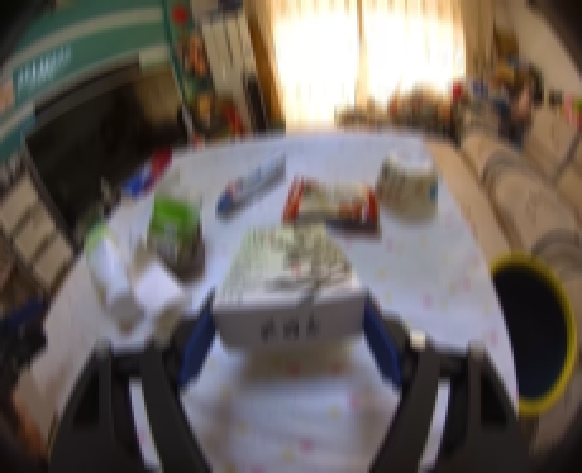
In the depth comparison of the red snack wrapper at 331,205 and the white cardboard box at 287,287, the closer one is the white cardboard box.
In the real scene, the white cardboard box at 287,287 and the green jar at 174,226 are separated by 14.2 cm, point to point.
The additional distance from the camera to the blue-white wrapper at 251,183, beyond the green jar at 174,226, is 10.2 cm.
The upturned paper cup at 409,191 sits 20.8 cm from the camera.
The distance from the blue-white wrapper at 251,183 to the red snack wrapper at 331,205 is 11.7 cm.
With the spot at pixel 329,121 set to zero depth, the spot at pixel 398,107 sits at -54.9 cm.
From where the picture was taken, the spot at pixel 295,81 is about 224.7 cm away.
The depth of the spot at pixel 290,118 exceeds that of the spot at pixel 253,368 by 245.2 cm.
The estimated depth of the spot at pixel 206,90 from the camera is 202.5 cm.
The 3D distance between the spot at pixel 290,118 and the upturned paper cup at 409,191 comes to 281.5 cm.
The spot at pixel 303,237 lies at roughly 17.0 cm from the camera.
